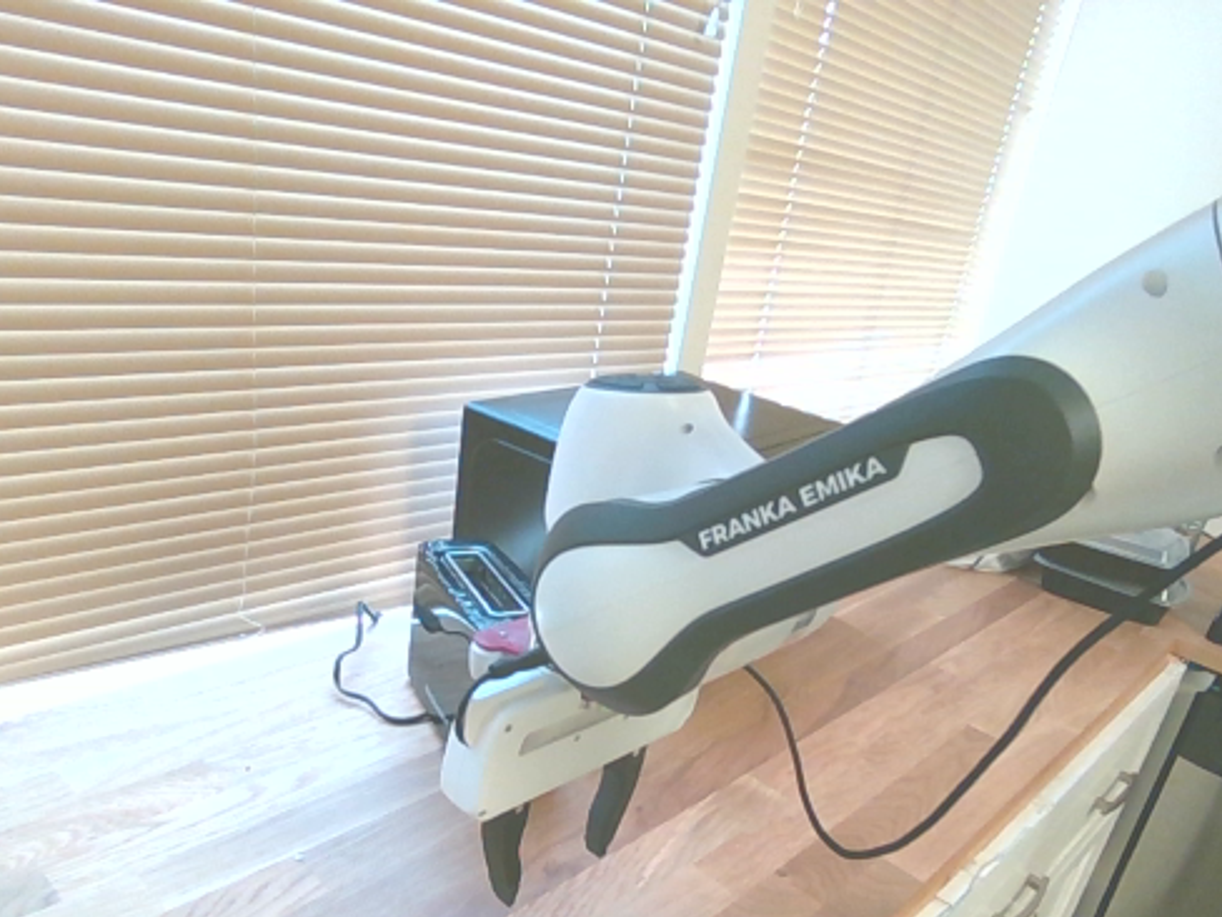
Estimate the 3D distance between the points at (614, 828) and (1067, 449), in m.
0.455
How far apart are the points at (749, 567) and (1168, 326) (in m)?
0.167
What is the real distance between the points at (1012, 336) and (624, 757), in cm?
40.3
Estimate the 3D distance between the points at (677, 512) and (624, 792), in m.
0.329
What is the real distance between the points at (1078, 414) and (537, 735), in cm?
35.4
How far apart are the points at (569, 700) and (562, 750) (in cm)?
3.7
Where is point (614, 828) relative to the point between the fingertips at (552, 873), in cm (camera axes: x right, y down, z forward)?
4.4, -2.8, 1.3
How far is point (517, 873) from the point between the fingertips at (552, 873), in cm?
5.7
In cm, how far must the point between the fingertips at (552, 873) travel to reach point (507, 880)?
5.7
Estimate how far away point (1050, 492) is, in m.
0.344
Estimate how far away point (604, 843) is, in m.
0.714
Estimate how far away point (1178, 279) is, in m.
0.339
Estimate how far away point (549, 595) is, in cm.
45.6
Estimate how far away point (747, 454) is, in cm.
53.0
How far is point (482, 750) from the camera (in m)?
0.562
